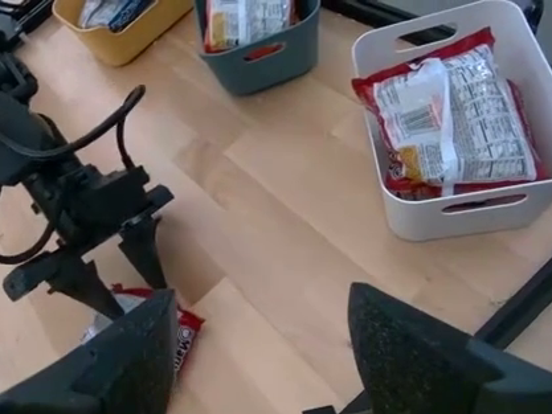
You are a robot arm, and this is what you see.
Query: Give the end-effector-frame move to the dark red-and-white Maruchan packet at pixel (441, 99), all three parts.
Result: 6.7 inches right / 1.5 inches up / 10.6 inches forward.
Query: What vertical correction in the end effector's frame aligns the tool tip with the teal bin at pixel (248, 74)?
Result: 2.2 inches up.
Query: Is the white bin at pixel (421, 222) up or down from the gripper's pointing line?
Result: Down.
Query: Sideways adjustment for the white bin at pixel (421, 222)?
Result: 6.1 inches right.
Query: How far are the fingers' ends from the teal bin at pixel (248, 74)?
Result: Around 17.3 inches.
